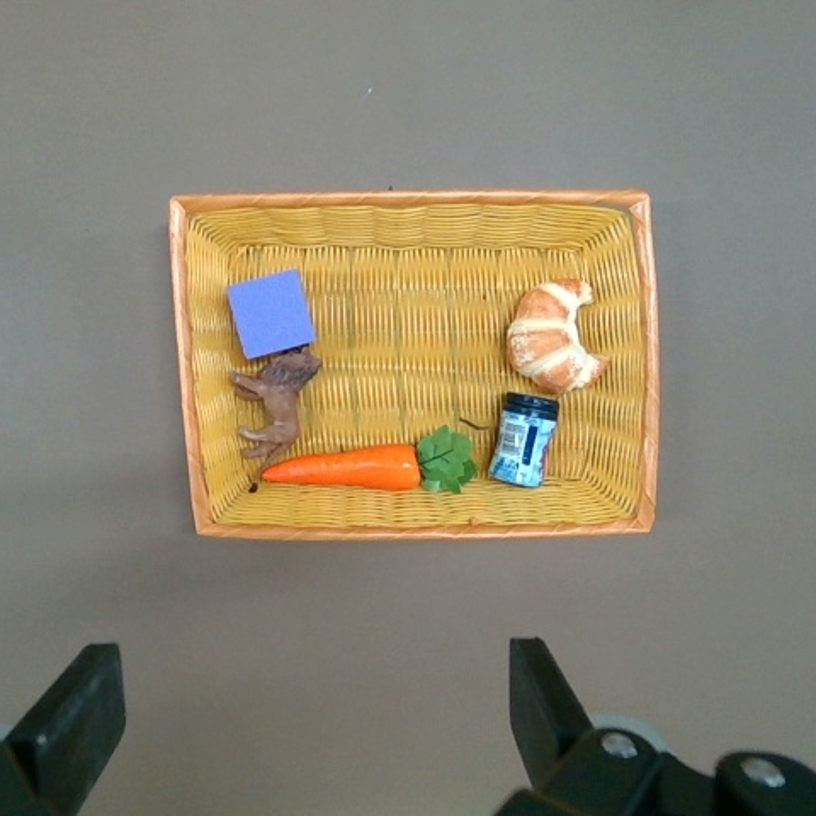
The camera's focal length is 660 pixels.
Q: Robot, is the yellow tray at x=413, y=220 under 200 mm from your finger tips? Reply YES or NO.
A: NO
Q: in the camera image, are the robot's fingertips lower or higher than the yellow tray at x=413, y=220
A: lower
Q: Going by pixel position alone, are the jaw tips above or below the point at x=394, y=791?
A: above
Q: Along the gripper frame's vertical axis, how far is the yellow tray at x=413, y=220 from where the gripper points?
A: 173 mm up
